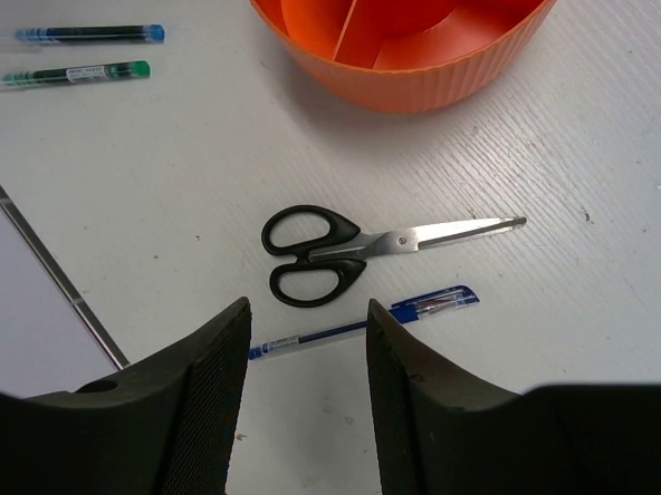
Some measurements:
| the spot at pixel <353, 44> vs the spot at pixel <308, 362> nearer | spot at pixel <353, 44> |
| depth of the spot at pixel <98, 128> (cm) | 31 |
| camera depth of the spot at pixel <509, 298> (cm) | 26 |
| sensor-to-spot at pixel <268, 409> distance (cm) | 29 |
